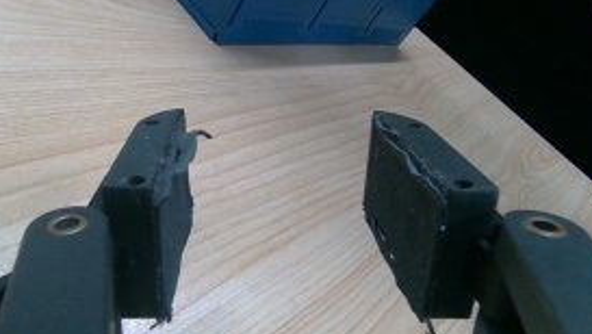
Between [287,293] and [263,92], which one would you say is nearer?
[287,293]

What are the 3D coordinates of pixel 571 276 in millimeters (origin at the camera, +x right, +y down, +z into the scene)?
(36, 14, 65)

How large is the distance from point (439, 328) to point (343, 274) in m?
0.05

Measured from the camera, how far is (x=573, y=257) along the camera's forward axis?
0.226 ft

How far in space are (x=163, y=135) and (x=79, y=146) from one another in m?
0.11

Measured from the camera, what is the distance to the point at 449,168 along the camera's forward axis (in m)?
0.09

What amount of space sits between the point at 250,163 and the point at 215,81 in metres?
0.06

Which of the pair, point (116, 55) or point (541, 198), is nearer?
point (116, 55)

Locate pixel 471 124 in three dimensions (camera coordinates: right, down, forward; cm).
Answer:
(15.6, -3.8, 43.8)

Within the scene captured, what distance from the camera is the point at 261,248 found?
0.648 ft

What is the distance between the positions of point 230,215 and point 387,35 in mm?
307

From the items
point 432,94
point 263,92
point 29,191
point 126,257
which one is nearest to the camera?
point 126,257

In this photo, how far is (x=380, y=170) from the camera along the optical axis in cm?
10.5

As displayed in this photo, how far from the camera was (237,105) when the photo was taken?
10.26 inches

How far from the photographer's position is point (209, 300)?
0.17 m

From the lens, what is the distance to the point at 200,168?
0.21 metres

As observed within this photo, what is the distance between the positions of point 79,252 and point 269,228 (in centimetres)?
14.5

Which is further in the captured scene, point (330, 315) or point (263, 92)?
point (263, 92)

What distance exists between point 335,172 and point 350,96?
0.10 metres

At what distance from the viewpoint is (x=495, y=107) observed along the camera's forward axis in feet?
1.67

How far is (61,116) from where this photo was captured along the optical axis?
0.19 meters

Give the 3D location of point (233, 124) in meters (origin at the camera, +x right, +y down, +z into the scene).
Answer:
(-0.034, -0.022, 0.246)

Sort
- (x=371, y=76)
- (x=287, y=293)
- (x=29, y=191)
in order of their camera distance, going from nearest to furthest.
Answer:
1. (x=29, y=191)
2. (x=287, y=293)
3. (x=371, y=76)
